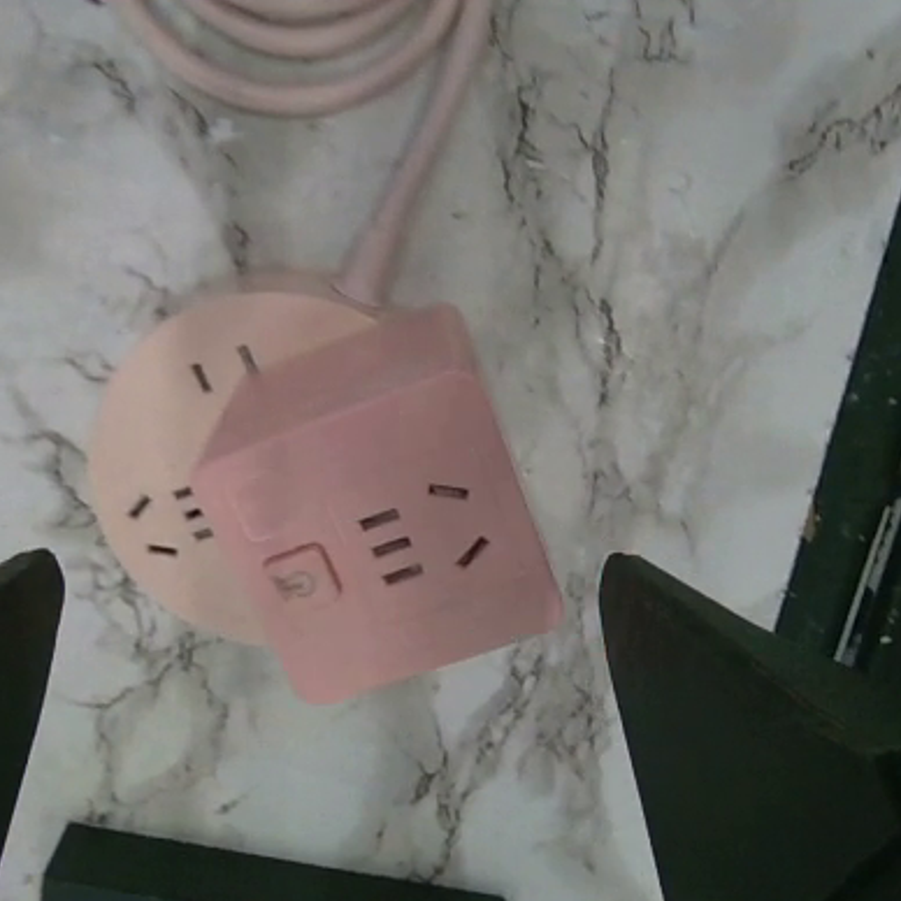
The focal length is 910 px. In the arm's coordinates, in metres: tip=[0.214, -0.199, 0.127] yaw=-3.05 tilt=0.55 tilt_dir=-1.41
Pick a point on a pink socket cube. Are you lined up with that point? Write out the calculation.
Pink socket cube: at (354, 481)
Spot straight below the gripper: (341, 510)
Error right in the picture ≈ 0.003 m
Error up in the picture ≈ 0.006 m
Picture right, in the arm's axes = (cos(yaw), sin(yaw)) = (cos(-3.05), sin(-3.05)) = (-0.996, -0.091)
Picture up, in the arm's axes = (-sin(yaw), cos(yaw)) = (0.091, -0.996)
Move = error right * picture right + error up * picture up = 0.003 * (-0.996, -0.091) + 0.006 * (0.091, -0.996) = (-0.002, -0.006) m
New position = tip + move = (0.214, -0.199) + (-0.002, -0.006) = (0.212, -0.205) m
Length of the move = sqrt((-0.002)^2 + (-0.006)^2) = 0.006 m
Lined up (within 0.02 m)? 0.006 < 0.02, so yes
